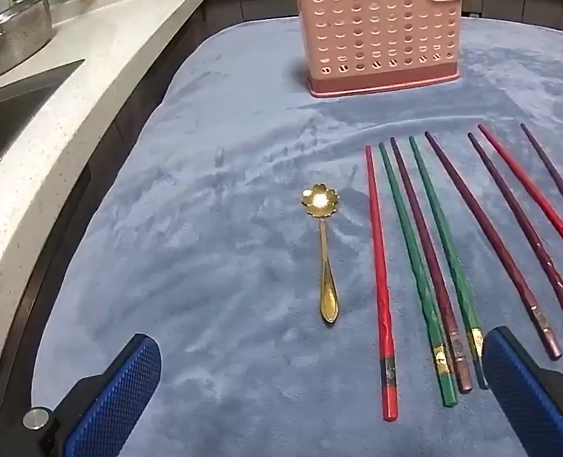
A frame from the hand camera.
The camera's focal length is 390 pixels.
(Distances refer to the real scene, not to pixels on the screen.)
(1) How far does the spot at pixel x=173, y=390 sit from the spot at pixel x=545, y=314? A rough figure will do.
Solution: About 25 centimeters.
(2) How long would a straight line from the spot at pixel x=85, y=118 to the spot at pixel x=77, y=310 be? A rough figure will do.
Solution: ~23 centimeters
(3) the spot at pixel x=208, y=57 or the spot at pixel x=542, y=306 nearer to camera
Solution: That's the spot at pixel x=542, y=306.
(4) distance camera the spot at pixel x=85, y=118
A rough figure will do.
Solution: Maybe 40 centimeters.
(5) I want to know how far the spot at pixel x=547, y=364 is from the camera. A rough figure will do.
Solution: Maybe 20 centimeters.
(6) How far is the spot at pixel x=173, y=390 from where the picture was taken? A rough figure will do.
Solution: The camera is 24 centimeters from the spot at pixel x=173, y=390.
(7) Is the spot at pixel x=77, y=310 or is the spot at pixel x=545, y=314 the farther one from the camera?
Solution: The spot at pixel x=77, y=310 is farther.
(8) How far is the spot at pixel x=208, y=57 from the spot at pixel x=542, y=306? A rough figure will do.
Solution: Straight line: 56 centimeters.
